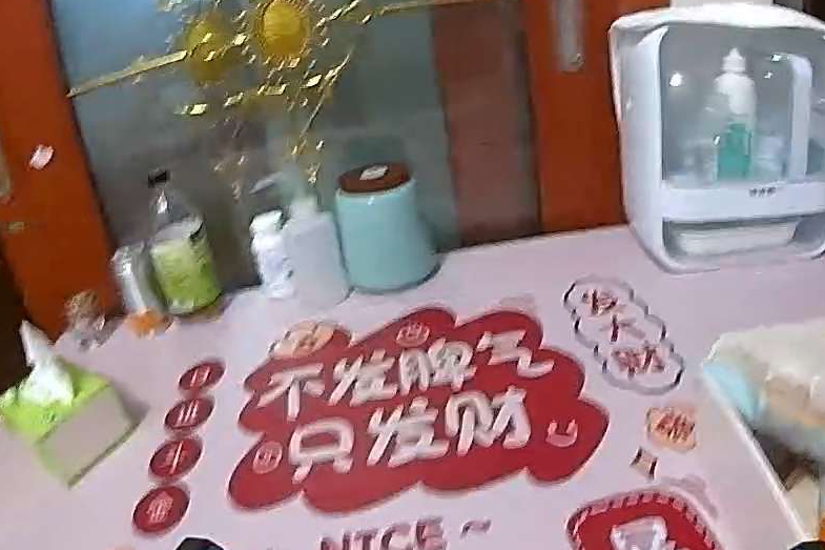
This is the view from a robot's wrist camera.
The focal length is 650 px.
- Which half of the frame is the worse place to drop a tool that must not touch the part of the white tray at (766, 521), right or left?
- Right
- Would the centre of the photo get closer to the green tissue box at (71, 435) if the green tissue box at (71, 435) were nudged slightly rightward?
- Yes
